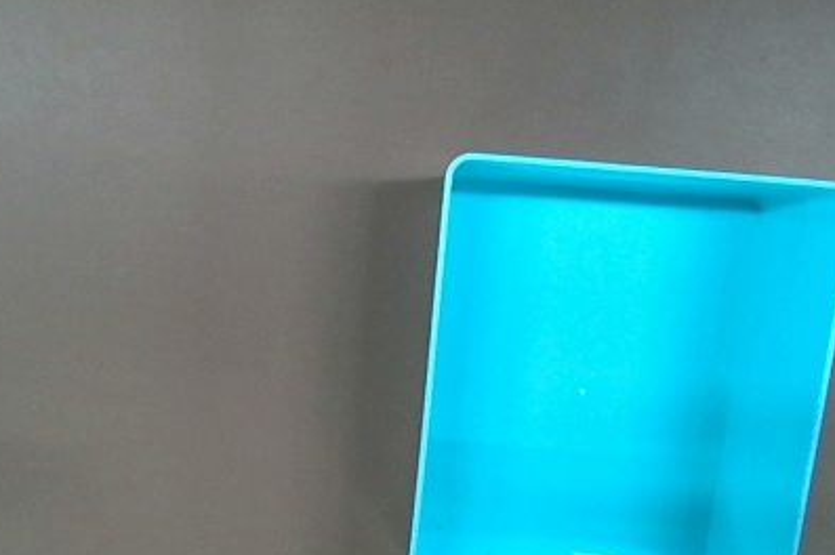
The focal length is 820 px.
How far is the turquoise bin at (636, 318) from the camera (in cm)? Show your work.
Physical size ≈ 24.1 cm
Opposite edges: (426, 400), (817, 437)
Apparent size = √((817 − 426)² + (437 − 400)²) = 393 px
Depth = focal length × physical size / apparent size = 820 × 24.1 / 393 = 50.3 cm
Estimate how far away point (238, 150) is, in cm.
54.4
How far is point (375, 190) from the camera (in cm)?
54.5
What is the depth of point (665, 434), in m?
0.565
